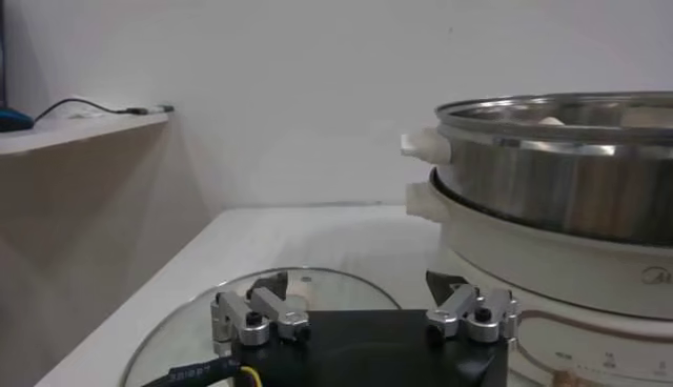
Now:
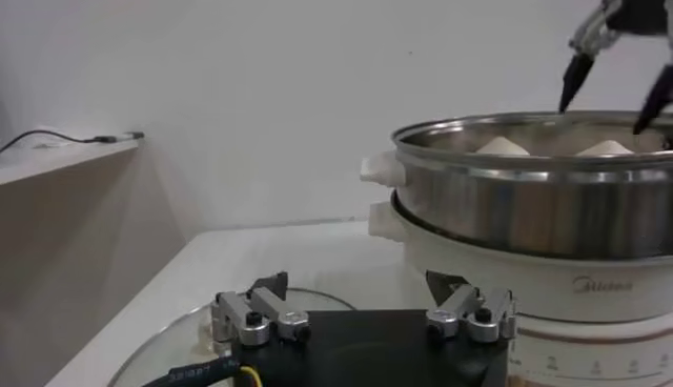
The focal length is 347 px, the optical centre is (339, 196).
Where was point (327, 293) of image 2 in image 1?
[356, 275]
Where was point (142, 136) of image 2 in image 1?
[172, 110]
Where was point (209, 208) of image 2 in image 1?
[236, 186]
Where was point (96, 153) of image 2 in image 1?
[127, 124]
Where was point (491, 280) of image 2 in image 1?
[543, 265]
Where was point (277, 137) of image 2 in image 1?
[306, 115]
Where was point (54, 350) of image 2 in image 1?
[84, 317]
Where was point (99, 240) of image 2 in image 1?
[127, 212]
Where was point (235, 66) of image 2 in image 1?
[267, 40]
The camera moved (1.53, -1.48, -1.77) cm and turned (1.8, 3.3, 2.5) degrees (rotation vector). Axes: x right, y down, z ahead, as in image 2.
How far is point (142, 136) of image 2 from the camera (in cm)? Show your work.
In image 1: (172, 110)
Lens distortion: small
Without the rotation = (172, 110) rotated by (-1.8, -3.3, -2.5) degrees = (144, 127)
Parallax in y = 127 − 136 = -9 px, too small to triangulate
Depth by eye ≈ 68.8 cm
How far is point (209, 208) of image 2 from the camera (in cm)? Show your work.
In image 1: (236, 186)
Lens distortion: small
Without the rotation = (236, 186) rotated by (-1.8, -3.3, -2.5) degrees = (214, 202)
Parallax in y = 202 − 208 = -6 px, too small to triangulate
Depth by eye ≈ 73.6 cm
